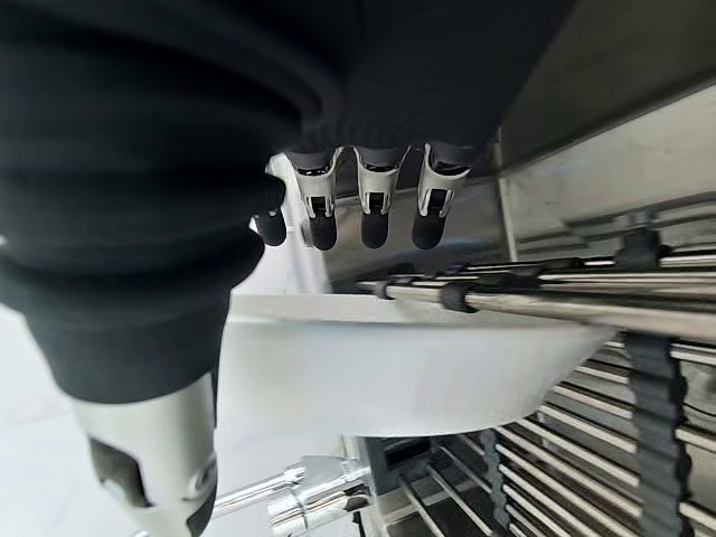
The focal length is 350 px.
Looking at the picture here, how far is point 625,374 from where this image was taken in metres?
0.148

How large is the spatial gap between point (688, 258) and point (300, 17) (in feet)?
0.401

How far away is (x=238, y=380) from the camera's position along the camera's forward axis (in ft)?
0.364

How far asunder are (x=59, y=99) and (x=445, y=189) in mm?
142

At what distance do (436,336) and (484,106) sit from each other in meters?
0.060

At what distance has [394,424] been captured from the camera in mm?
119

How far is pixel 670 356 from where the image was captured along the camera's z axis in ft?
0.396

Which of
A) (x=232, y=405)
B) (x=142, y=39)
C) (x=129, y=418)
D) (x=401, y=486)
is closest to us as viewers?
(x=142, y=39)

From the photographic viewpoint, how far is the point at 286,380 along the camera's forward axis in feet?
0.361

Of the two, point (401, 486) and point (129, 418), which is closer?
point (129, 418)

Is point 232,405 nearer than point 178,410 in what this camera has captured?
No

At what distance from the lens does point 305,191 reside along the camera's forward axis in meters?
0.163

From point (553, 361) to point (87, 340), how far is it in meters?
0.121

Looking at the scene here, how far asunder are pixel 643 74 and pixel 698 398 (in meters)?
0.152

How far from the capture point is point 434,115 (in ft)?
0.278

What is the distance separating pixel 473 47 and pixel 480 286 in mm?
79

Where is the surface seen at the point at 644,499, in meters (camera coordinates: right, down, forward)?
(0.119, 0.083, 0.137)

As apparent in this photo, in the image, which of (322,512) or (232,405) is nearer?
(232,405)

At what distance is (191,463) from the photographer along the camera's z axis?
7.1 cm

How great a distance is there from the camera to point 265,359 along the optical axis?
0.106 meters

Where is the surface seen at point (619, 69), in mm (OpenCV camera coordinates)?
(137, -108, 172)

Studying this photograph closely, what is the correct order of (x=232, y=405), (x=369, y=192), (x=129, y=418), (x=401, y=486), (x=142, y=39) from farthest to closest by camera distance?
1. (x=401, y=486)
2. (x=369, y=192)
3. (x=232, y=405)
4. (x=129, y=418)
5. (x=142, y=39)

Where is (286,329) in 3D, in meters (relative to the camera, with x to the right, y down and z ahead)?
(-0.016, 0.012, 0.102)
